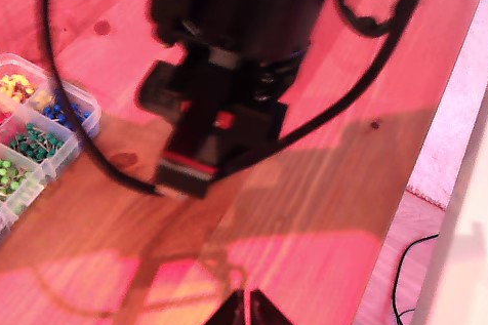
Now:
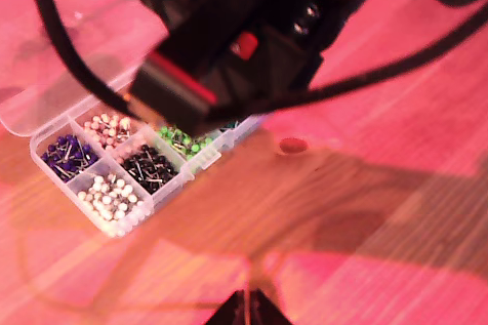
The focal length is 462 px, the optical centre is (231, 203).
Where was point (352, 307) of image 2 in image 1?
[209, 302]
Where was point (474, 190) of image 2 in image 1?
[298, 165]
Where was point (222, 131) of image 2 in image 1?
[40, 162]
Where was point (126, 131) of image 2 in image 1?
out of view
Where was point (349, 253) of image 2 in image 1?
[197, 252]
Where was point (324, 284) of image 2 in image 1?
[179, 288]
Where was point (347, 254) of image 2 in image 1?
[195, 254]
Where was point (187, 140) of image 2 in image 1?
[4, 180]
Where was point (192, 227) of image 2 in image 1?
[30, 267]
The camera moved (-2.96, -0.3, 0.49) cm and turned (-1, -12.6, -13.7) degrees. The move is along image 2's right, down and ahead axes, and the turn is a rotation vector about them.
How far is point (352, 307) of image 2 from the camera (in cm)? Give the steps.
Same point in image 1: (209, 302)
Lens distortion: small
Corrected for the turn = (209, 302) rotated by (1, 12.6, 13.7) degrees = (288, 299)
Shift in x = 288 − 352 = -64 px
Pixels from centre = 288 − 231 = 57 px
Depth = (focal length × move right − pixels from centre × move ahead) ÷ shift = (462 × (-2.96) − 57 × 0.49) ÷ (-64) = (-1367.52 − 27.93) ÷ (-64) = -1395.45 ÷ (-64) = 21.8 cm
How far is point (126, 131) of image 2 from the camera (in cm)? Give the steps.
Same point in image 1: out of view, so can't triangulate
Depth ≈ 24.2 cm
